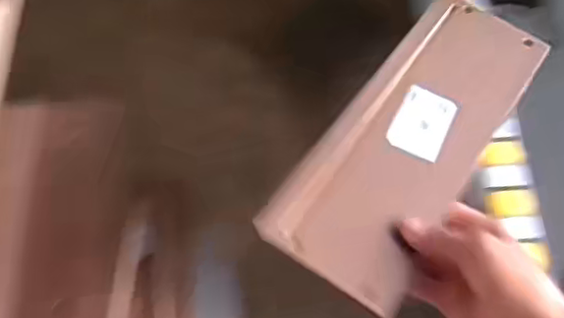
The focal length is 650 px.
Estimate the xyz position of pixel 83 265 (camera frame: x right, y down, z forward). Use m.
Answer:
(-0.245, 0.130, 0.829)

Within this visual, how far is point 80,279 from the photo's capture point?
2.696ft

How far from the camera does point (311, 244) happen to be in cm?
48.5

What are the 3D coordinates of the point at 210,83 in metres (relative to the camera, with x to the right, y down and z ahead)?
(-0.178, -0.191, 1.640)

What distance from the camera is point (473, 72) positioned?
54.7cm

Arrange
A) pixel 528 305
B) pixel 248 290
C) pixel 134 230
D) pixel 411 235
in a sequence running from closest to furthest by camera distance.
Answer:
pixel 528 305
pixel 411 235
pixel 134 230
pixel 248 290

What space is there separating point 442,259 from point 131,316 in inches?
20.64

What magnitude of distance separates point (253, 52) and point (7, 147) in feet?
3.26

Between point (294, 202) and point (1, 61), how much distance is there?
0.37m

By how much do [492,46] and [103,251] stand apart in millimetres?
558

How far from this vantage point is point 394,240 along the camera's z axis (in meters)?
0.48

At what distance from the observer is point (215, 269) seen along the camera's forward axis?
3.205 feet

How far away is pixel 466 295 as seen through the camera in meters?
0.45

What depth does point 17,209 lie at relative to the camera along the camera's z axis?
0.79m

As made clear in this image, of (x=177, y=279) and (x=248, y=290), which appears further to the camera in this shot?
(x=248, y=290)

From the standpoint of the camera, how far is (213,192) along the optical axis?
1.28 metres

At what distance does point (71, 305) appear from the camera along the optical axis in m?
0.79

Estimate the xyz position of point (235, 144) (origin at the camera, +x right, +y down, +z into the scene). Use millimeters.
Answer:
(-98, -32, 1387)

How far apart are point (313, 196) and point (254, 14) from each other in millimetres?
1465

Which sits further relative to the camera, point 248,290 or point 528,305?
point 248,290

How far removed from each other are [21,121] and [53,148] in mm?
49

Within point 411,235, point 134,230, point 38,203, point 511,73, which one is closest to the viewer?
point 411,235

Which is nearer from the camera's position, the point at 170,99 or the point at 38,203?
the point at 38,203
